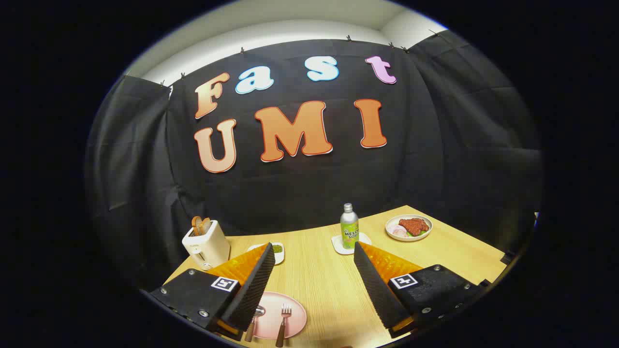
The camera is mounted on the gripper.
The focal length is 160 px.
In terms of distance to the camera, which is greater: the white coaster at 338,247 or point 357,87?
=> point 357,87
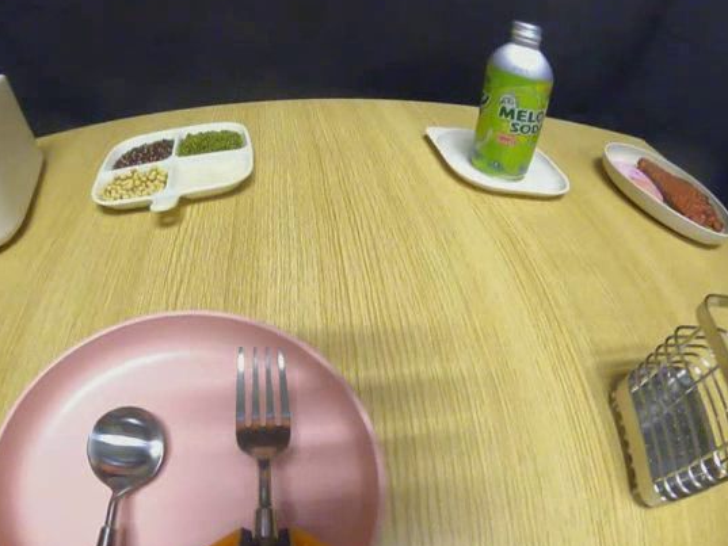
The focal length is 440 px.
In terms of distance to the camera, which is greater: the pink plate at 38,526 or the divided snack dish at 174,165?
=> the divided snack dish
